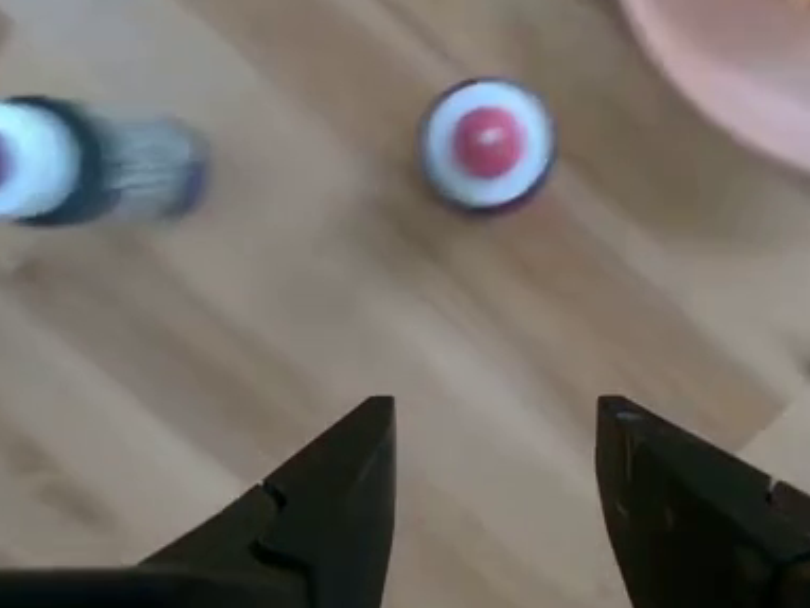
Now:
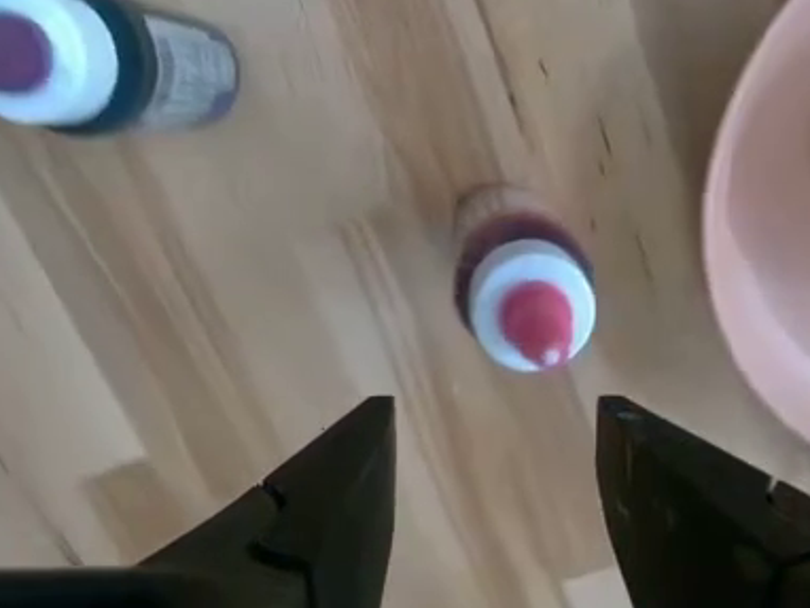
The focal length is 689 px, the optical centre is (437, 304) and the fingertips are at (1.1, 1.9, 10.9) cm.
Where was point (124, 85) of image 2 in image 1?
[88, 168]
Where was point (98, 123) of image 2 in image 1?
[72, 205]
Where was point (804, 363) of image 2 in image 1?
out of view
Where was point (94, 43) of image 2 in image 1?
[52, 138]
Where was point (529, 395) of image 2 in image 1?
[585, 290]
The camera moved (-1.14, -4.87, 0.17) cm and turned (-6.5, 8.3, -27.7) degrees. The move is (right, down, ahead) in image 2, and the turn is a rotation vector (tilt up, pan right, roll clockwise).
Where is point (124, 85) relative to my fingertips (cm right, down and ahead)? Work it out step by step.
In image 1: (88, 168)
Lens distortion: small
Without the rotation = (88, 168) rotated by (6.5, -8.3, 27.7) degrees = (77, -121)
Disparity in y = -121 − 85 = -206 px
Pixels from centre = -121 − 304 = -425 px
Depth = (focal length × move down − pixels from centre × move ahead) / disparity = (689 × (-4.87) − (-425) × 0.17) / (-206) = (-3355.43 − (-72.25)) / (-206) = -3283.18 / (-206) = 15.9 cm
Right of the camera = (x − centre x) × depth / focal length = (124 − 437) × 15.9 / 689 = -7.2 cm
Down from the camera = (y − centre y) × depth / focal length = (85 − 304) × 15.9 / 689 = -5.1 cm
From the fingertips = (right, down, depth) − fingertips = (-7.2, -5.1, 15.9) − (1.1, 1.9, 10.9) = (-8.3, -7.0, 5.0) cm
Is that point where the fingertips would close? no
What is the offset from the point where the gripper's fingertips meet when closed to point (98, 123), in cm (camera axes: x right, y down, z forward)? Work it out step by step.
In image 1: (72, 205)
Lens distortion: small
Without the rotation = (72, 205) rotated by (6.5, -8.3, 27.7) degrees = (42, -93)
Disparity in y = -93 − 123 = -216 px
Pixels from centre = -93 − 304 = -397 px
Depth = (focal length × move down − pixels from centre × move ahead) / disparity = (689 × (-4.87) − (-397) × 0.17) / (-216) = (-3355.43 − (-67.49)) / (-216) = -3287.94 / (-216) = 15.2 cm
Right of the camera = (x − centre x) × depth / focal length = (98 − 437) × 15.2 / 689 = -7.5 cm
Down from the camera = (y − centre y) × depth / focal length = (123 − 304) × 15.2 / 689 = -4.0 cm
From the fingertips = (right, down, depth) − fingertips = (-7.5, -4.0, 15.2) − (1.1, 1.9, 10.9) = (-8.6, -5.9, 4.3) cm
Is that point where the fingertips would close? no
